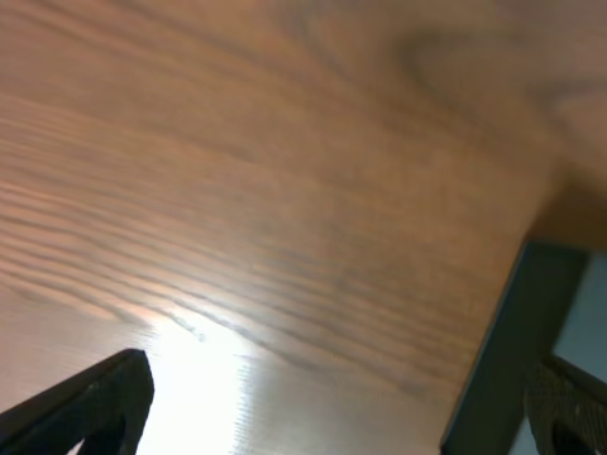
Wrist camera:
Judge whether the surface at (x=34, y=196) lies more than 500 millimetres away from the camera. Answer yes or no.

no

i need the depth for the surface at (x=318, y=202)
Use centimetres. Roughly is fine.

Maybe 31 centimetres.

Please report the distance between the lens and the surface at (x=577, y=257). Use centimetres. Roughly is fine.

Roughly 24 centimetres.

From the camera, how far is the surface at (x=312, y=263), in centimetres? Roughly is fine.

The camera is 31 centimetres from the surface at (x=312, y=263).

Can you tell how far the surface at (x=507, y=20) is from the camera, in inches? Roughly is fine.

12 inches, roughly.

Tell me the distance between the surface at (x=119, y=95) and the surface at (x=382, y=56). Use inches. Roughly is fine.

About 8 inches.

